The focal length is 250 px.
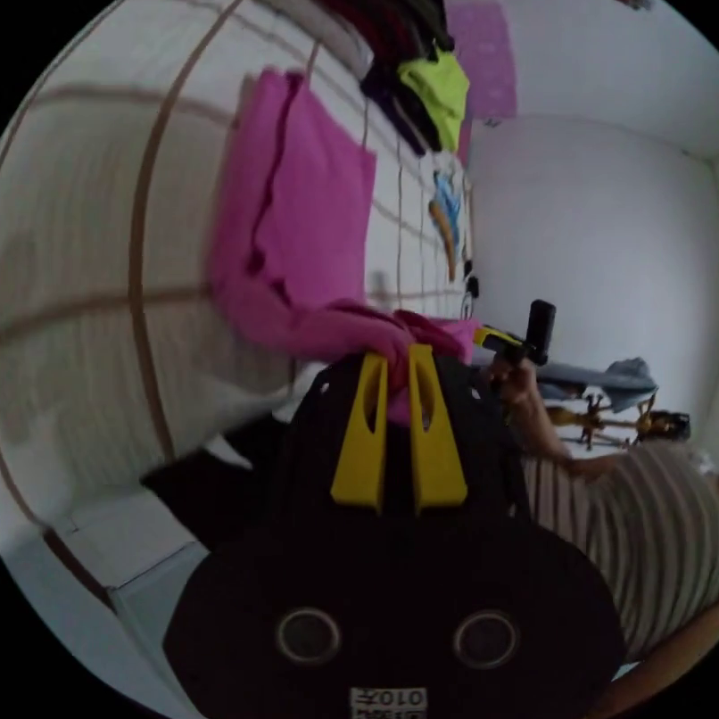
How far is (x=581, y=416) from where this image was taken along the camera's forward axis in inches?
34.67

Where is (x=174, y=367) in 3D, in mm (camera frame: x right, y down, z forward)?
(-186, 10, 214)

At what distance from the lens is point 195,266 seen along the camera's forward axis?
21.8cm

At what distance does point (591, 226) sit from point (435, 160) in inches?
53.85

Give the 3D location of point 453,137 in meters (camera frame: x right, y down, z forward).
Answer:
(0.270, -0.686, 0.547)

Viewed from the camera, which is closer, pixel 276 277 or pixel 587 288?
pixel 276 277

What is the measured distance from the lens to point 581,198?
3.623ft

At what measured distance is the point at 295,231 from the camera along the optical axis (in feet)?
0.997

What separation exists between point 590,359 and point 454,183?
1596 millimetres

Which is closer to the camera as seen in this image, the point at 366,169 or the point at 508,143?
the point at 366,169

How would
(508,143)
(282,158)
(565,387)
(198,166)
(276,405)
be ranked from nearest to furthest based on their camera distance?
(198,166), (282,158), (276,405), (565,387), (508,143)

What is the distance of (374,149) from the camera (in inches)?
18.09

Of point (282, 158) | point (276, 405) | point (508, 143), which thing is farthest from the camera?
point (508, 143)

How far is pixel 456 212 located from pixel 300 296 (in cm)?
115.5

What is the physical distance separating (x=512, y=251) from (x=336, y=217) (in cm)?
170.0

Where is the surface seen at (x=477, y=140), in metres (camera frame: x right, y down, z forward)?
(0.884, -1.742, 1.358)

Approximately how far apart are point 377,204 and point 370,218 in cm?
5.4

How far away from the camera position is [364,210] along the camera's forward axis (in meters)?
0.435

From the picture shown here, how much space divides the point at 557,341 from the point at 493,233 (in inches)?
37.24

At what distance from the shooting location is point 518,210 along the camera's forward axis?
1.386m

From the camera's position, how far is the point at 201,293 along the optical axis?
0.228 m

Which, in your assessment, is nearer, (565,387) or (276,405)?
(276,405)

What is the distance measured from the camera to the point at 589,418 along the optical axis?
2.787 feet
